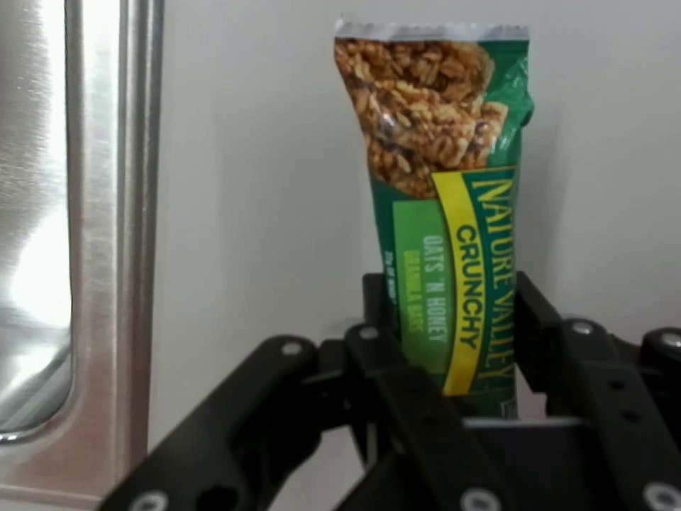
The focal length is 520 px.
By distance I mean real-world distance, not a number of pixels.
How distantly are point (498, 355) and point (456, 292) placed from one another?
0.076 ft

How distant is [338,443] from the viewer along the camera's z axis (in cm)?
26.2

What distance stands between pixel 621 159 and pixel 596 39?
48 millimetres

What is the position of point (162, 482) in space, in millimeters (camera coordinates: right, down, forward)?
(-28, 36, 83)

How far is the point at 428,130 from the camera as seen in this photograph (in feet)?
0.46

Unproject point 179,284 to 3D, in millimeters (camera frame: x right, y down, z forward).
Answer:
(-72, 13, 233)

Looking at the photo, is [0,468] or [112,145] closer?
[112,145]

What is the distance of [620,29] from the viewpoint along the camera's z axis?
0.19 meters

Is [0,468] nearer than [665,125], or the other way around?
[665,125]

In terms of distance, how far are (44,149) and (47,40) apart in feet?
0.14

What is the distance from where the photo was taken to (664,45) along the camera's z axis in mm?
192

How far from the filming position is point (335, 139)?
0.683ft

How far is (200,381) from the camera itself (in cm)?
25.1

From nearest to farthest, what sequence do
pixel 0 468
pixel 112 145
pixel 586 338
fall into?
1. pixel 586 338
2. pixel 112 145
3. pixel 0 468

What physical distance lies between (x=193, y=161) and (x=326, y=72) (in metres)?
0.06

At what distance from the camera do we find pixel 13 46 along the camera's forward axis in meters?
0.20

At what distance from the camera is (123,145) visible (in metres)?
0.20

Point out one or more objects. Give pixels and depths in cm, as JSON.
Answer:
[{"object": "sink", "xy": [101, 284], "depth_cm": 21.9}, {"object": "bench", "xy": [260, 177], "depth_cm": 21.5}, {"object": "bar", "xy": [449, 227], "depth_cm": 14.4}]
